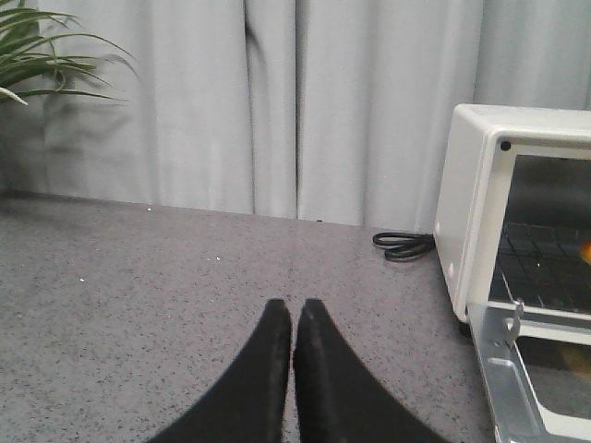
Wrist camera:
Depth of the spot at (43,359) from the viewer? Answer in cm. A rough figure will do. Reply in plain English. Seen from the camera, the spot at (43,359) lies at a depth of 38 cm.
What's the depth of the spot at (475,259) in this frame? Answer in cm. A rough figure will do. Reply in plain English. Looking through the camera, the spot at (475,259) is about 39 cm away.
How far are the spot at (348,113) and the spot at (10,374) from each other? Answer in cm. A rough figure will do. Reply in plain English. The direct distance between the spot at (348,113) and the spot at (10,374) works out to 50 cm.
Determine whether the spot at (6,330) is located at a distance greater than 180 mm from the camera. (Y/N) Y
